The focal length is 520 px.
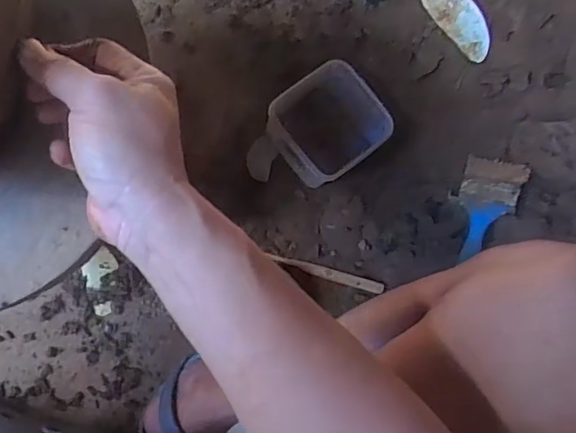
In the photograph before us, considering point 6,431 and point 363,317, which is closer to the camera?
point 363,317

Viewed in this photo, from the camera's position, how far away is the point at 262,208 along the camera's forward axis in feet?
2.45

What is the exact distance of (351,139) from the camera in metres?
0.73

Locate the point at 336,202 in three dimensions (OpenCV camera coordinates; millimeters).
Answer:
(66, -20, 758)

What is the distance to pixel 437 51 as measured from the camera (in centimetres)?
82.7

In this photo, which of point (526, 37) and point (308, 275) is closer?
point (308, 275)

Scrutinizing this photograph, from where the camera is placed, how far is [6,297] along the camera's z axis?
1.398 feet

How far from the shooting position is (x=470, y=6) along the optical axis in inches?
32.99

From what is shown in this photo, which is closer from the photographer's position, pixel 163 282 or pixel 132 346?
pixel 163 282

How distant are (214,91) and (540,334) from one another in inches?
21.38

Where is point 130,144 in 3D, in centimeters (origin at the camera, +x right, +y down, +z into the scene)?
(-8.6, -3.9, 27.8)

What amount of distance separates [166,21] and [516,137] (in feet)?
1.76

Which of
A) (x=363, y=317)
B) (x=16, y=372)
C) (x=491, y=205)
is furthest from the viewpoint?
(x=491, y=205)

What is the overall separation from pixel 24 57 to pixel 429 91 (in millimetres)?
652

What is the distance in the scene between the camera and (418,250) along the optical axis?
76.4cm

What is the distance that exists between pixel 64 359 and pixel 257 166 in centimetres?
37.6

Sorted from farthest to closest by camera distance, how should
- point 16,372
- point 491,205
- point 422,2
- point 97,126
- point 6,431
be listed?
point 422,2 → point 491,205 → point 16,372 → point 6,431 → point 97,126

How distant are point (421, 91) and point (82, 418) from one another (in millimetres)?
672

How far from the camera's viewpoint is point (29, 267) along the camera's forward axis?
0.43 m

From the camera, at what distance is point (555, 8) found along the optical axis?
0.87 m

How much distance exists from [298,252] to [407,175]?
0.20m

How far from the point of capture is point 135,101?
28.2 cm

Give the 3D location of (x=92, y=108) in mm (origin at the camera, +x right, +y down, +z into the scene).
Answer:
(-107, -59, 275)
